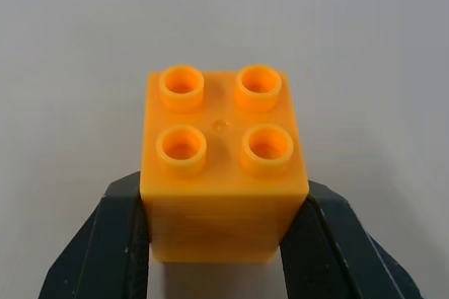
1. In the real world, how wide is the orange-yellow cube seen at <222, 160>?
3 cm
